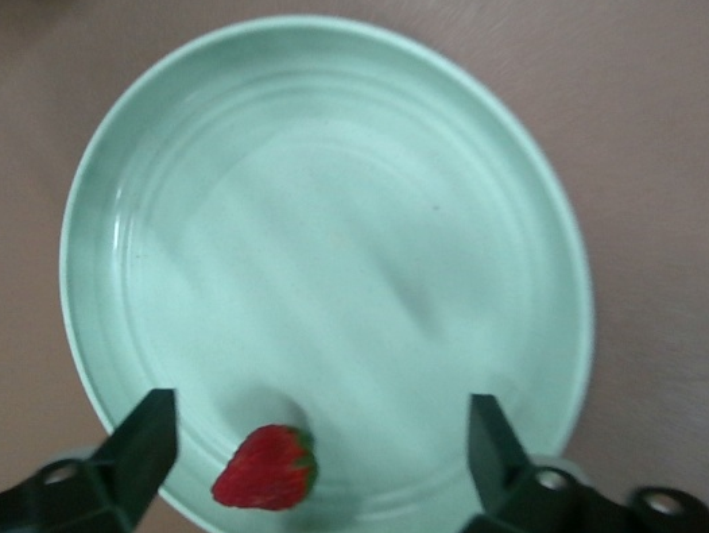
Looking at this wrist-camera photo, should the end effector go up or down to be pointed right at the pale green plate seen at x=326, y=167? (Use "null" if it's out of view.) Up.
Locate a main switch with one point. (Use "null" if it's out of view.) null
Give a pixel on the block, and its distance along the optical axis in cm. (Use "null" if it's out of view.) null
